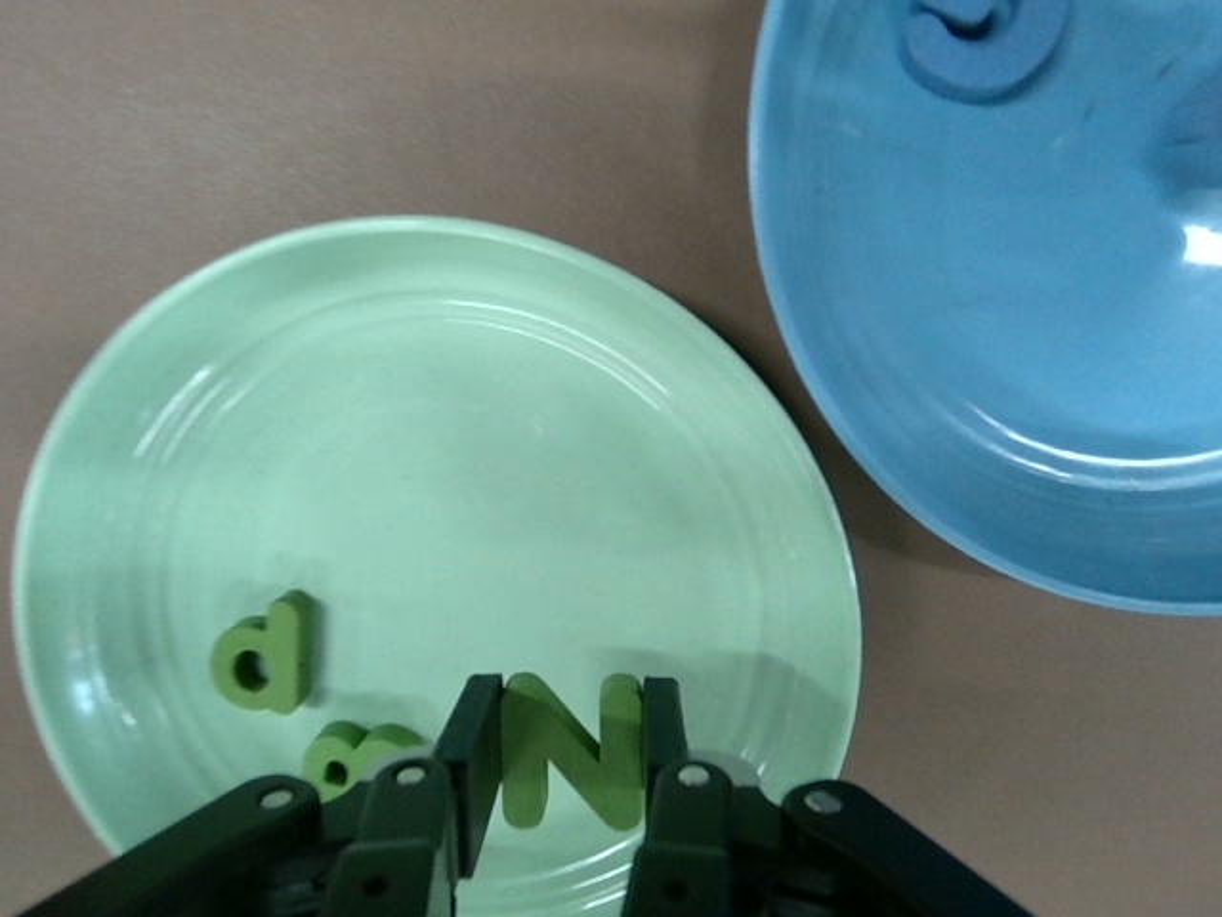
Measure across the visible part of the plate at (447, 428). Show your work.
Real size ≈ 18.5 cm
Edge pixels: (17, 552), (824, 486)
Size in the image = sqrt((824 - 17)^2 + (552 - 486)^2) = 810 px
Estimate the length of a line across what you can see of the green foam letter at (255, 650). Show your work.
Real size ≈ 2.4 cm
Edge pixels: (215, 648), (310, 653)
Size in the image = sqrt((310 - 215)^2 + (653 - 648)^2) = 95 px
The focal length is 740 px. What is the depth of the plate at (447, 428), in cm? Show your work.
Depth = focal length * real size / size in the image = 740 * 18.5 / 810 = 16.9 cm
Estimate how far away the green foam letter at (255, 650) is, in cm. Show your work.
Depth = focal length * real size / size in the image = 740 * 2.4 / 95 = 18.7 cm
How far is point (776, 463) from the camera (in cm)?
16.2
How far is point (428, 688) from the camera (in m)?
0.197
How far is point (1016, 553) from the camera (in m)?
0.160
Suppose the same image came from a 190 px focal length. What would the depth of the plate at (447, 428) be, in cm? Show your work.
Depth = focal length * real size / size in the image = 190 * 18.5 / 810 = 4.3 cm
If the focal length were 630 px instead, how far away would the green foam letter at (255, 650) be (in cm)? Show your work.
Depth = focal length * real size / size in the image = 630 * 2.4 / 95 = 15.9 cm
